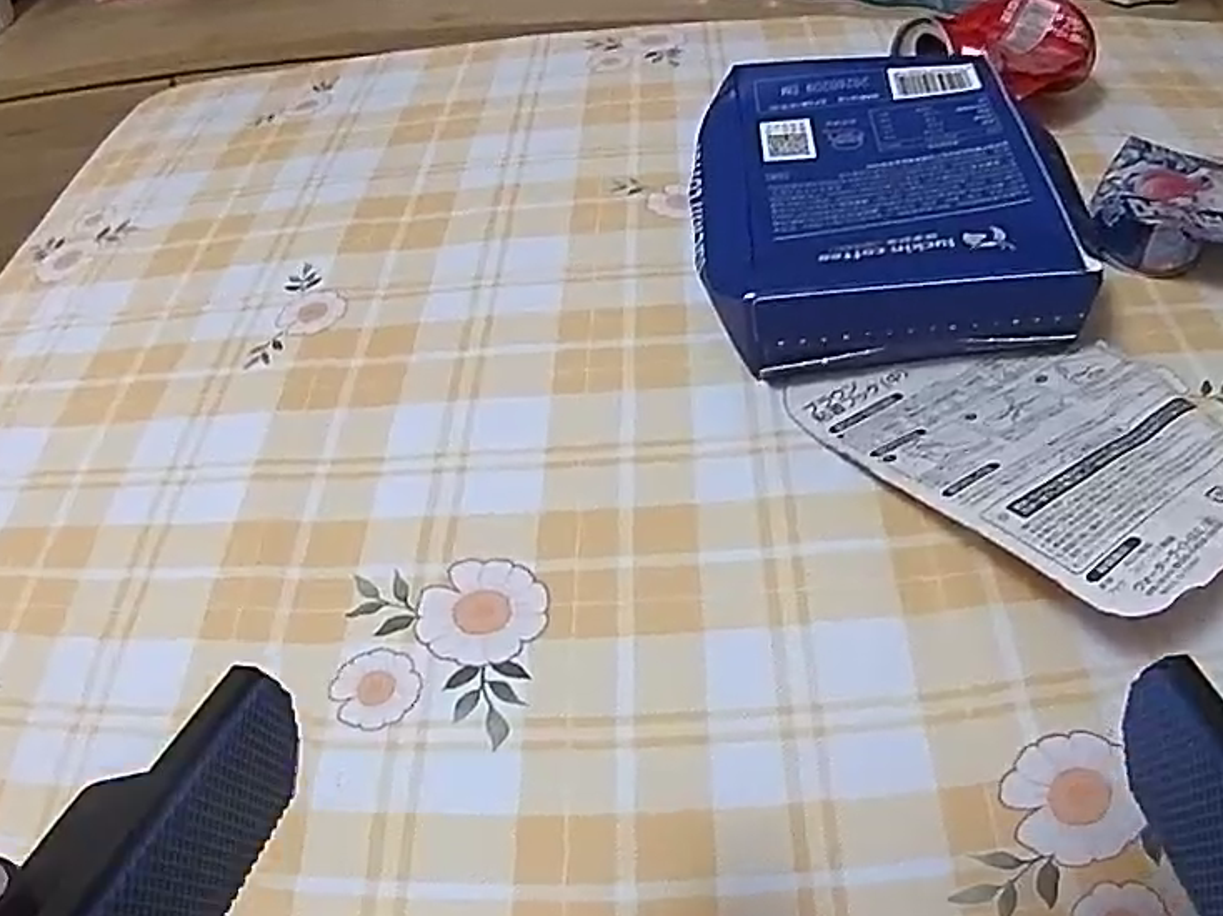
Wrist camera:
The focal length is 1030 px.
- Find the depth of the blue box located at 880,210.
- 36.5 centimetres
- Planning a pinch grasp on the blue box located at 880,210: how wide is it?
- 13.9 centimetres
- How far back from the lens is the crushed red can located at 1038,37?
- 50.0 centimetres
